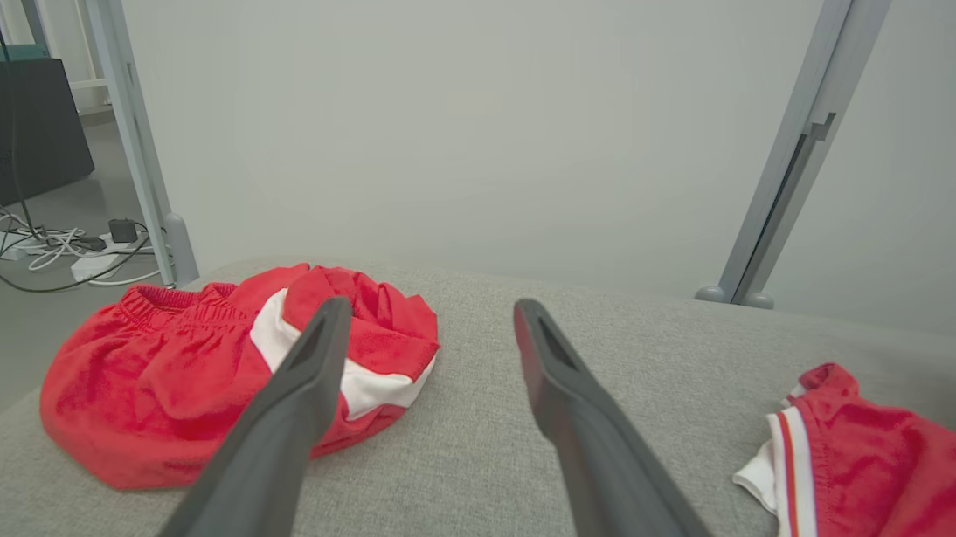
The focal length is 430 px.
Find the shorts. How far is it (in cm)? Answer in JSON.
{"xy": [176, 390], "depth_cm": 21.7}
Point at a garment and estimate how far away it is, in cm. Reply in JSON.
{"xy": [892, 485], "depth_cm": 18.0}
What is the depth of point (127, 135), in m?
0.82
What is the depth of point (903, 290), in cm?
58.7
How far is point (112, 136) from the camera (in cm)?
219.2
